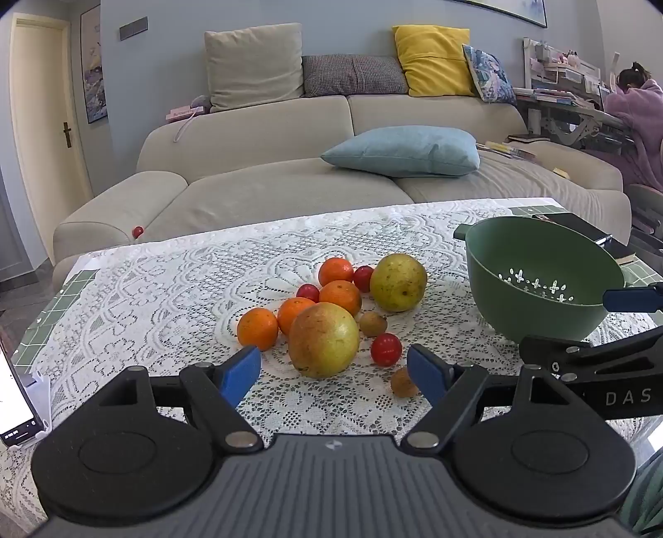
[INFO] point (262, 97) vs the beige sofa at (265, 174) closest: the beige sofa at (265, 174)
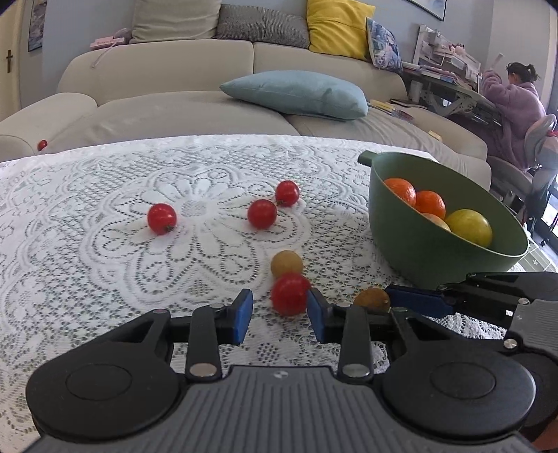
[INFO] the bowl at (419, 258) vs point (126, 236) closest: the bowl at (419, 258)
